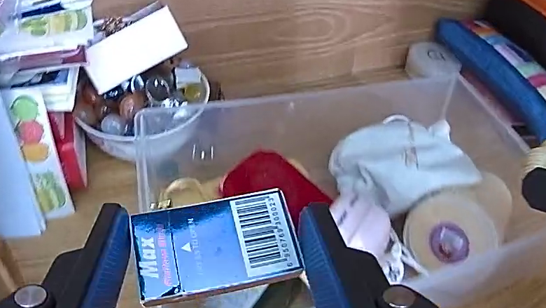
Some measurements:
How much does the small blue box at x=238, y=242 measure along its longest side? approximately 4.5 cm
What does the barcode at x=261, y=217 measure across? approximately 1.4 cm
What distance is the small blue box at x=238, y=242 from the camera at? approximately 11.5 cm
